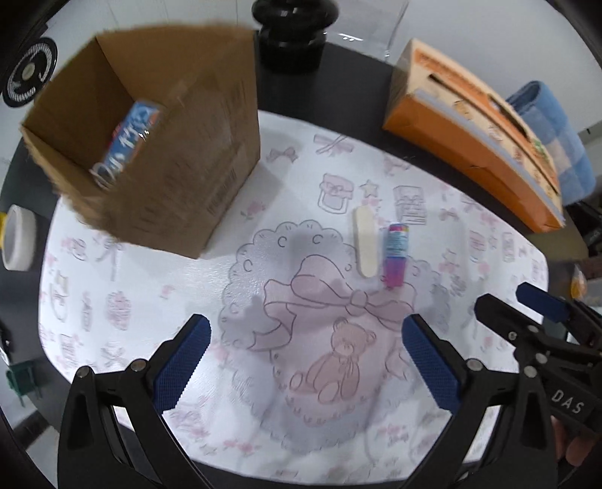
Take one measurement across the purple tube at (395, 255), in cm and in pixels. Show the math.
Physical size ≈ 5.7 cm
Endpoints: (392, 287), (399, 223)
Apparent size = sqrt((399 - 392)^2 + (287 - 223)^2) = 64 px
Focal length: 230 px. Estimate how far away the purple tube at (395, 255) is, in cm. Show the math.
Distance = focal length * physical size / apparent size = 230 * 5.7 / 64 = 20.5 cm
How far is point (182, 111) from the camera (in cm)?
6.7
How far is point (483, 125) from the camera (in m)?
0.17
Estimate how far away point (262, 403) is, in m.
0.18
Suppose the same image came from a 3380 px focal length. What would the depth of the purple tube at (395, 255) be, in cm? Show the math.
Distance = focal length * physical size / apparent size = 3380 * 5.7 / 64 = 301.0 cm
